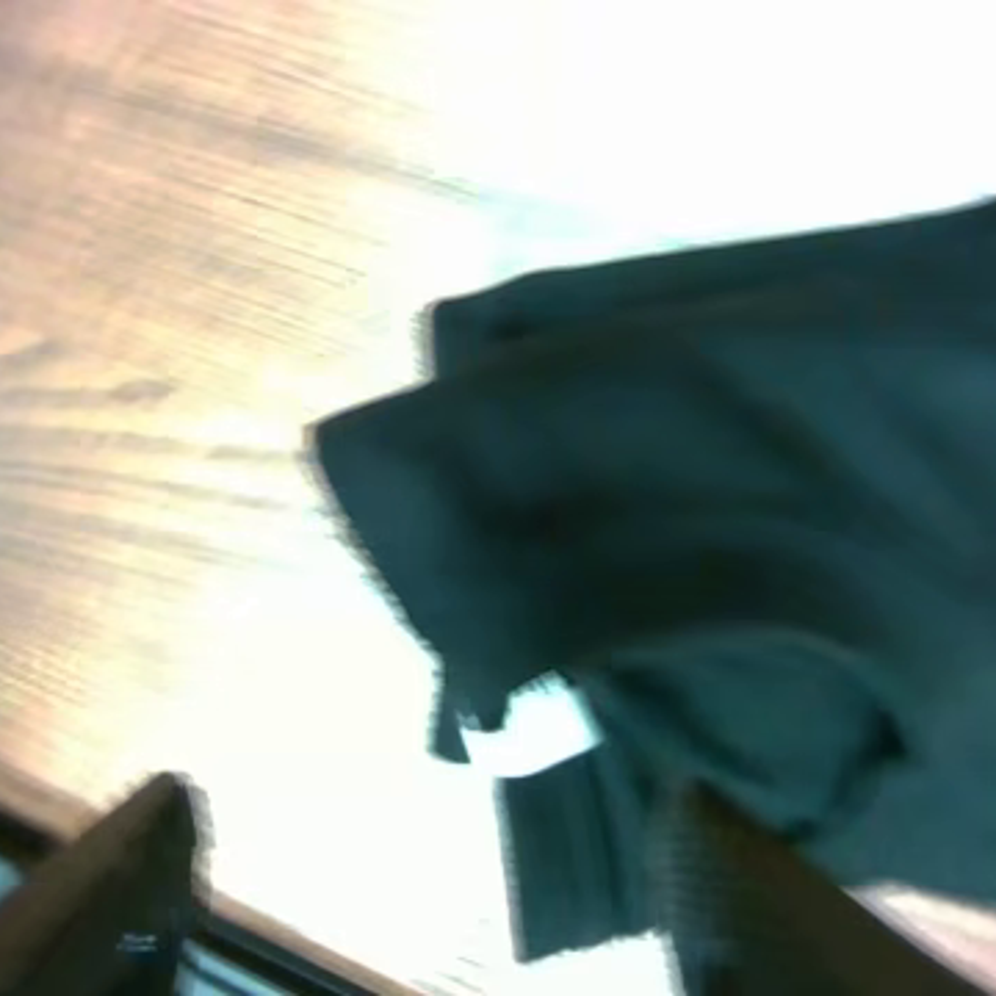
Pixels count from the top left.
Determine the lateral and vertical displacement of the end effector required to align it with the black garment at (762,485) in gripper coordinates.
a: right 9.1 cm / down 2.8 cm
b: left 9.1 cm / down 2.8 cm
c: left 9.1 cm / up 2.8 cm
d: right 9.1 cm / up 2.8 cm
a
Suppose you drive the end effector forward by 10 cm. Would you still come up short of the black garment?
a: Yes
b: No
a
